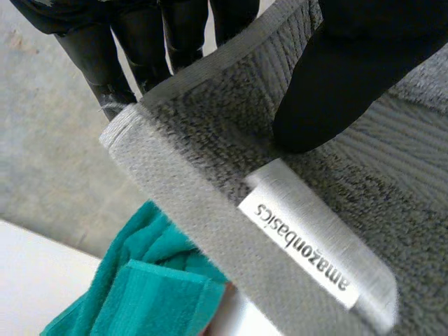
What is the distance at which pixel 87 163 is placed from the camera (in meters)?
0.567

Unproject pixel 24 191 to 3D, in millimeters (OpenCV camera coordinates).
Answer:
(-403, 43, 549)

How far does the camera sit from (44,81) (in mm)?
511

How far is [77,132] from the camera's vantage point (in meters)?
0.547

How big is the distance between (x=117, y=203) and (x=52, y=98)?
24.3cm

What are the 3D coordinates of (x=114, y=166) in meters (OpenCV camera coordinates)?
(-0.234, -0.009, 0.583)

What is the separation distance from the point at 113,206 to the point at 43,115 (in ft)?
0.746

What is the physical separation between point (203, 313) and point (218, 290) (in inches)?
0.79

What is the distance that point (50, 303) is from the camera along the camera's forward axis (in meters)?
0.445

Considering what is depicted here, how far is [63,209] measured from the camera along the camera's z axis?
1.893 feet

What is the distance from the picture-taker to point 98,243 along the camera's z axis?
2.017 feet

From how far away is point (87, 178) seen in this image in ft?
1.884

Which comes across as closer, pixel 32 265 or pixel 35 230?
pixel 32 265

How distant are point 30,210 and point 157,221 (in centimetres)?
41.9

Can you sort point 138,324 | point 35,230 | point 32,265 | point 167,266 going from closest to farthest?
1. point 138,324
2. point 167,266
3. point 32,265
4. point 35,230

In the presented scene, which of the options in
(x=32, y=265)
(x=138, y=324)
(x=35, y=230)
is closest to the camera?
(x=138, y=324)

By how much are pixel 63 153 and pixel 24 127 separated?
80 millimetres

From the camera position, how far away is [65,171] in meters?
0.559

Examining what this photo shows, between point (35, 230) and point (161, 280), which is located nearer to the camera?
point (161, 280)

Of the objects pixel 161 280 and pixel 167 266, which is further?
pixel 167 266

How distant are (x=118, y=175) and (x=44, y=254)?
0.203 metres

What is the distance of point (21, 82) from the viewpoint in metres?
0.502

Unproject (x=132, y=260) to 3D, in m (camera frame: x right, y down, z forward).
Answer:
(-0.087, 0.085, 0.258)
